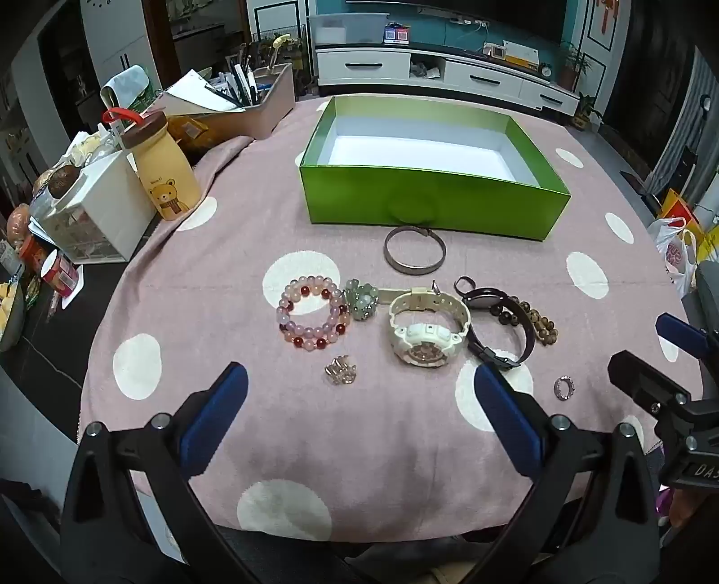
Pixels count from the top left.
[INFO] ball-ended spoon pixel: not in frame
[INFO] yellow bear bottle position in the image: <163, 169>
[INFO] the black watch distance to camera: 8.7 inches
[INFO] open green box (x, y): <431, 202>
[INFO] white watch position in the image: <427, 326>
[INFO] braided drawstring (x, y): not in view
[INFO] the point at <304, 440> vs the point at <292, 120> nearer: the point at <304, 440>
